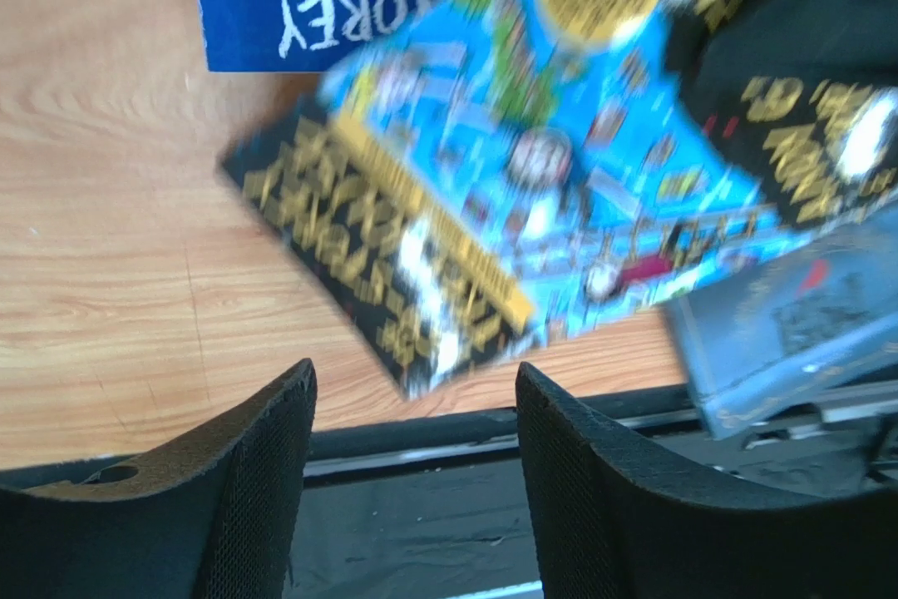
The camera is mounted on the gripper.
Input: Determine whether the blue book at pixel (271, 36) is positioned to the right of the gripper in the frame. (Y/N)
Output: N
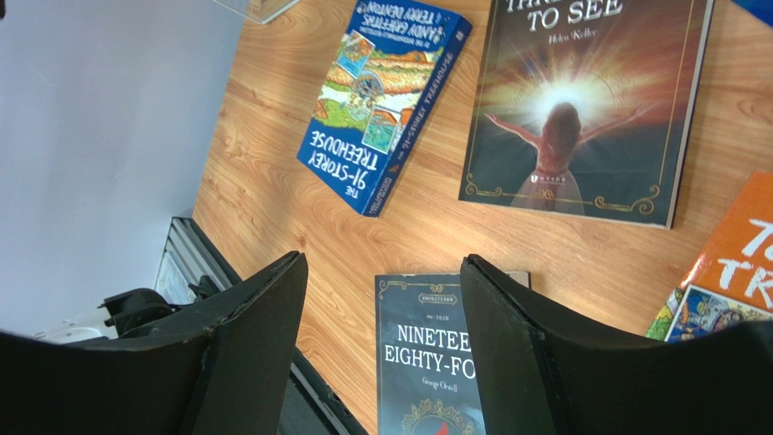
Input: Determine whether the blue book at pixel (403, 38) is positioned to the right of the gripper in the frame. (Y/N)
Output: Y
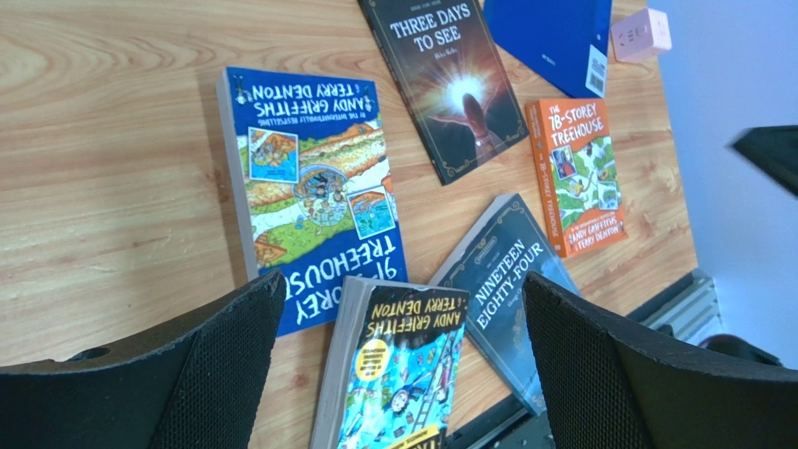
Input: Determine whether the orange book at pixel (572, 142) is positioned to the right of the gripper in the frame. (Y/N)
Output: Y
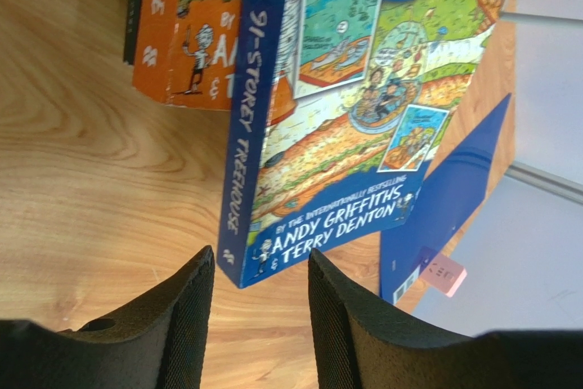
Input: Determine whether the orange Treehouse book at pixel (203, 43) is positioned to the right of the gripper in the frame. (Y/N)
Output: N
